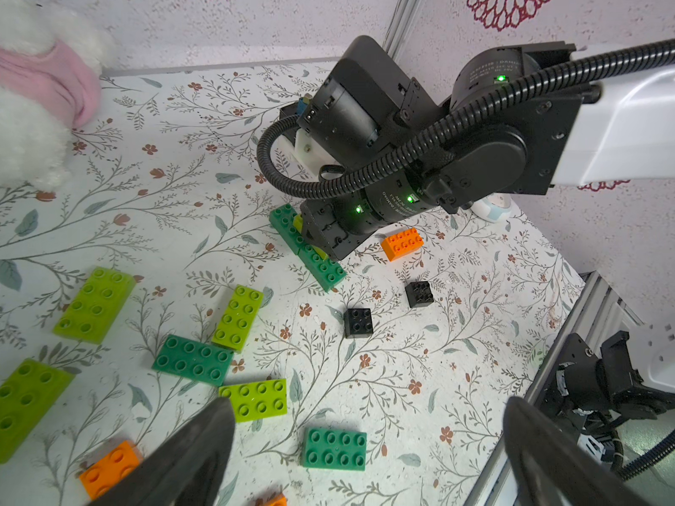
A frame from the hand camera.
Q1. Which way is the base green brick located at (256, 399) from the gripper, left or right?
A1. left

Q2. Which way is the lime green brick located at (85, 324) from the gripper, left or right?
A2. left

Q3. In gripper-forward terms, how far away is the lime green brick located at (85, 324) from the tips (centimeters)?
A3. 14.1

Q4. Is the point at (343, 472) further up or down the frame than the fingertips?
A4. down

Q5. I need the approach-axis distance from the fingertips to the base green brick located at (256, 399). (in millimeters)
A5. 127

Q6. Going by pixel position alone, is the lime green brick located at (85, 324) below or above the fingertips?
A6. above

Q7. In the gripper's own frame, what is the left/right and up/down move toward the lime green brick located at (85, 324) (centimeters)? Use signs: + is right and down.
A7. -26.5, 8.6

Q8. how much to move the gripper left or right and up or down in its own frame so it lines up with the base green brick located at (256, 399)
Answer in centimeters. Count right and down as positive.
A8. -11.6, 16.5

